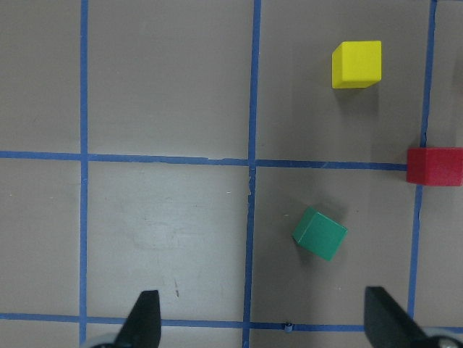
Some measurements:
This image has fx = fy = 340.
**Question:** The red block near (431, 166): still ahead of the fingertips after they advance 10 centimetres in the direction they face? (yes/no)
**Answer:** yes

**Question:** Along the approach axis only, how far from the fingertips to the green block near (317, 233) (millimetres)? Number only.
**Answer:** 268

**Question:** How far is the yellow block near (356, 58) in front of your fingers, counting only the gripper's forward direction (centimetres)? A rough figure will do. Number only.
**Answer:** 28

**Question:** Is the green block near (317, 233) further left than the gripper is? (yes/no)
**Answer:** no

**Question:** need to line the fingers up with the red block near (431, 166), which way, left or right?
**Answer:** right

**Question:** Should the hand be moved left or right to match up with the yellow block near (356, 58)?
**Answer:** right

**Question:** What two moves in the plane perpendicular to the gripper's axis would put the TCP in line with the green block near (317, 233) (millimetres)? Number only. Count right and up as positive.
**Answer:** [93, -48]

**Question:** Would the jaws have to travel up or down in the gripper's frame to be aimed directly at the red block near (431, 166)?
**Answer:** up

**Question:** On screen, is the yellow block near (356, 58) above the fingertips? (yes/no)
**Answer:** yes

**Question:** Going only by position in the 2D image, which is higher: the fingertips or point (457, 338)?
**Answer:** the fingertips

